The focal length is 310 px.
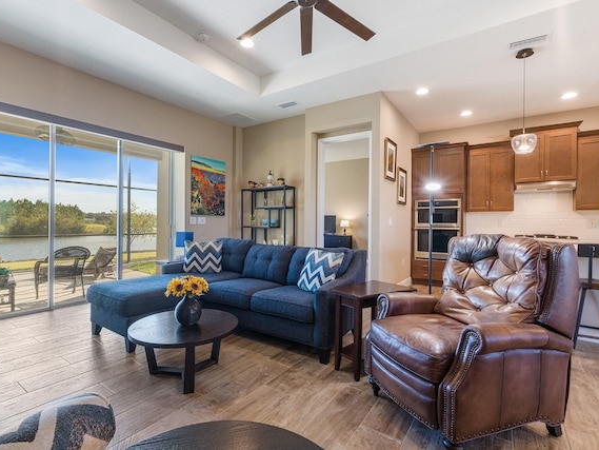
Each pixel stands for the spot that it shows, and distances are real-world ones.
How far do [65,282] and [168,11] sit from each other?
3.57 metres

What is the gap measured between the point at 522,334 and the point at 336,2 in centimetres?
312

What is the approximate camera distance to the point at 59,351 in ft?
8.30

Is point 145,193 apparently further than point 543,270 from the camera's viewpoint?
Yes

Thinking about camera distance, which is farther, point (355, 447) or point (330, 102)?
point (330, 102)

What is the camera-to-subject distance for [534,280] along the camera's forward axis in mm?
1854

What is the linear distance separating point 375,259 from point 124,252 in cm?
369

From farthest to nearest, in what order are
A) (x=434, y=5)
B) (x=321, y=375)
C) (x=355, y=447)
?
(x=434, y=5) → (x=321, y=375) → (x=355, y=447)

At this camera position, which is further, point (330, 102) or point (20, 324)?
point (330, 102)

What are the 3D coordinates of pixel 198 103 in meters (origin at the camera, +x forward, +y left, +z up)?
(4.78, 1.61, 1.92)

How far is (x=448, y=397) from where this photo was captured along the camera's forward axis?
1.46 metres

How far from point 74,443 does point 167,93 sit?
4.66 metres

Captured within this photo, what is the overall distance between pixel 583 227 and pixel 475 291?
4263 mm

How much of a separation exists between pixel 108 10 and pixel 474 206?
5.79 m

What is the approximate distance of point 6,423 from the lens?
1.63 meters

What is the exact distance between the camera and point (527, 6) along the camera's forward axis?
267 centimetres

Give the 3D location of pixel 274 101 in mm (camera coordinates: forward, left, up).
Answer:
(4675, 397, 1892)

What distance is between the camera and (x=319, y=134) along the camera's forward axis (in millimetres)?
4980

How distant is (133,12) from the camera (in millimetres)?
2864

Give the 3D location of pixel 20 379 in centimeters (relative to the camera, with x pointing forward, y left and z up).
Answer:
(208, 197, -109)

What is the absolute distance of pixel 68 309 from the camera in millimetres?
3796

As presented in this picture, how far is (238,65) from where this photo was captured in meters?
4.11

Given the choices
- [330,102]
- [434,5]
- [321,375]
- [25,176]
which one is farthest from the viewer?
[330,102]
